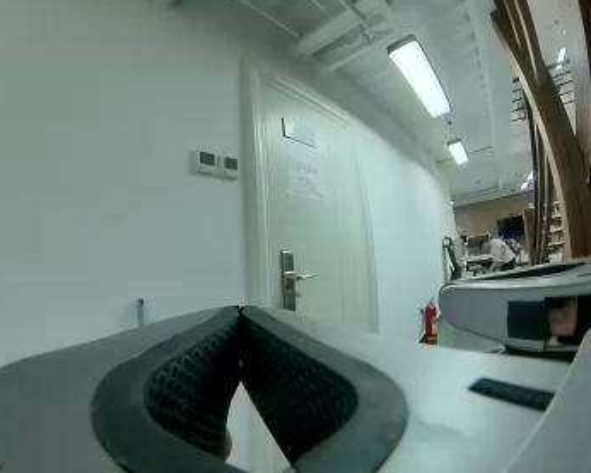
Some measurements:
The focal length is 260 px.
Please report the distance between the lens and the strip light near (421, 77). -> 1725 millimetres
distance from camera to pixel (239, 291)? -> 1037 millimetres
